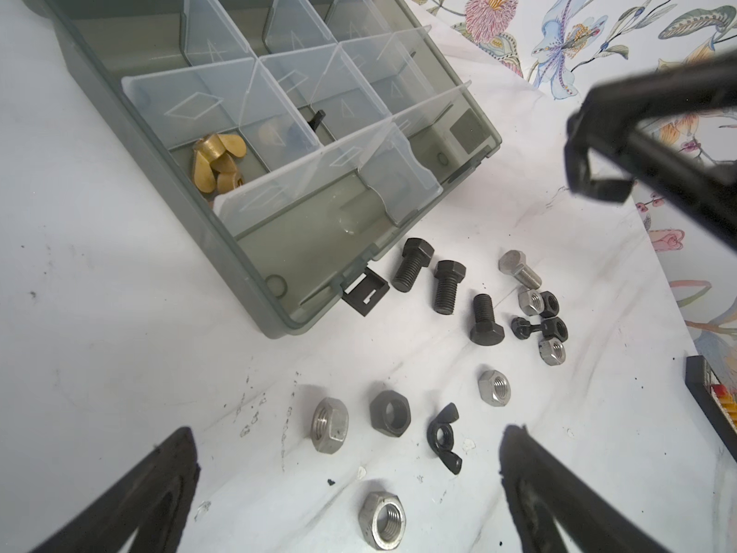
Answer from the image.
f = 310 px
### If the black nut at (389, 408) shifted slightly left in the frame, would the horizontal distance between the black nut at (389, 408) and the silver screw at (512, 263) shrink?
no

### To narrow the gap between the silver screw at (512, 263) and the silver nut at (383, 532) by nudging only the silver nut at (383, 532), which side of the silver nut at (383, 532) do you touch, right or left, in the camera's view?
left

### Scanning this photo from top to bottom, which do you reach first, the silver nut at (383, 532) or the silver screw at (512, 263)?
the silver screw

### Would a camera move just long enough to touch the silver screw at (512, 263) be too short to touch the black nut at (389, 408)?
no

